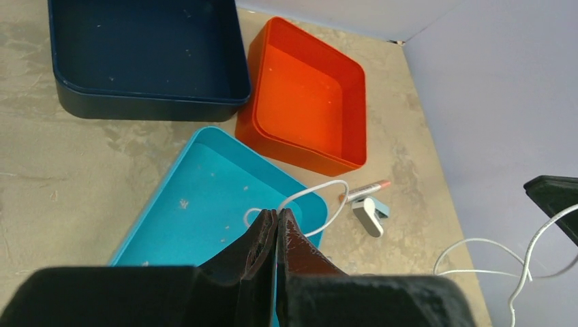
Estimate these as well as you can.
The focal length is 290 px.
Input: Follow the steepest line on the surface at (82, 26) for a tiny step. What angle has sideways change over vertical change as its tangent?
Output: 85 degrees
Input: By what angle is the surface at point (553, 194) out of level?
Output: 77 degrees
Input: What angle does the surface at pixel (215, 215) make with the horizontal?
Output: 0 degrees
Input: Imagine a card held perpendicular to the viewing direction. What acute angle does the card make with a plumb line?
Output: 53 degrees
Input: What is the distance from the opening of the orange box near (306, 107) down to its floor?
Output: 5.5 cm
